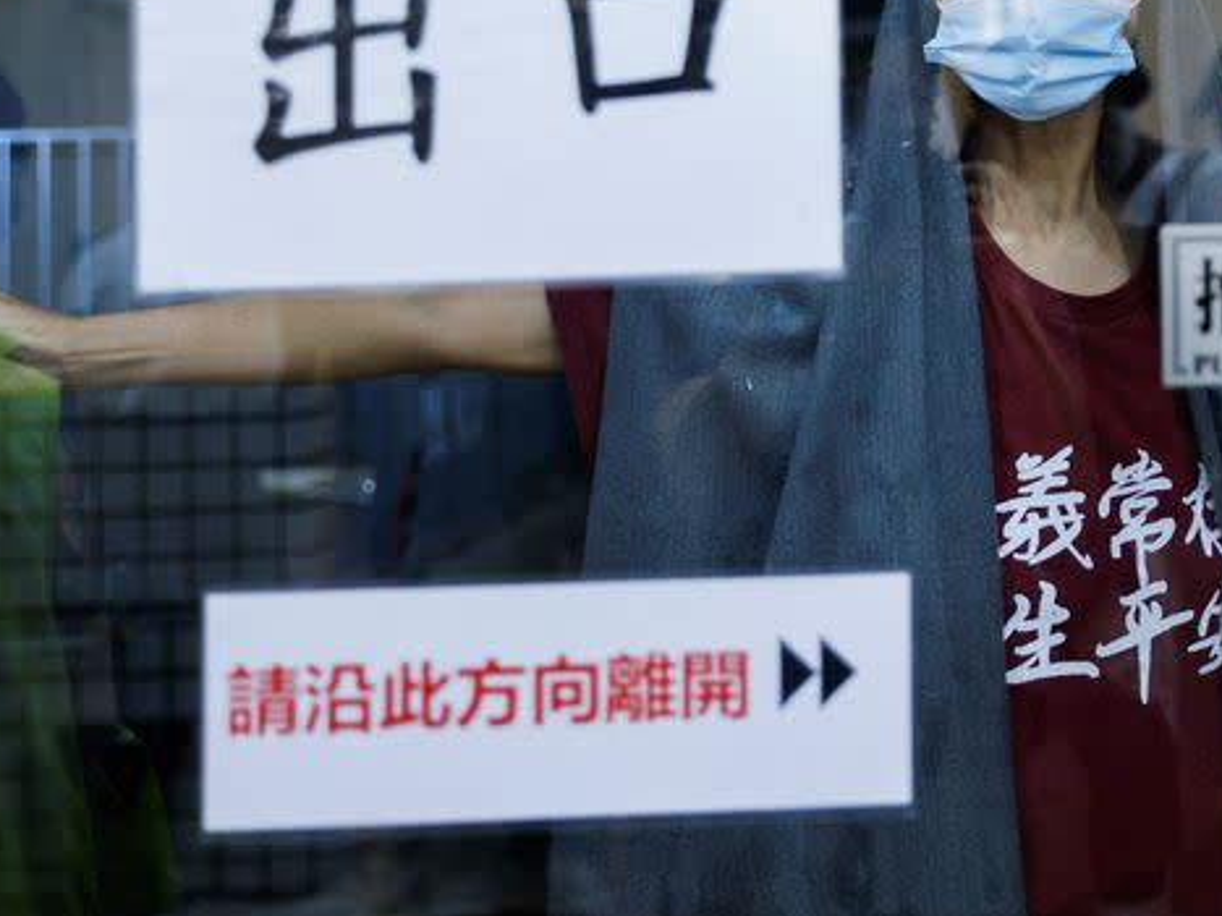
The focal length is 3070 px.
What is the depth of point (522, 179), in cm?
188.7
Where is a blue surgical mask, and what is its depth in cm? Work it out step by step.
Pixel: (1034, 40)
Edges: (927, 43), (1131, 48)
Apparent size = sqrt((1131 - 927)^2 + (48 - 43)^2) = 204 px
Real size ≈ 13.5 cm
Distance from the camera = focal length * real size / apparent size = 3070 * 13.5 / 204 = 203.2 cm
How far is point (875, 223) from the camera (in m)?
2.001
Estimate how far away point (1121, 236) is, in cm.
202.6
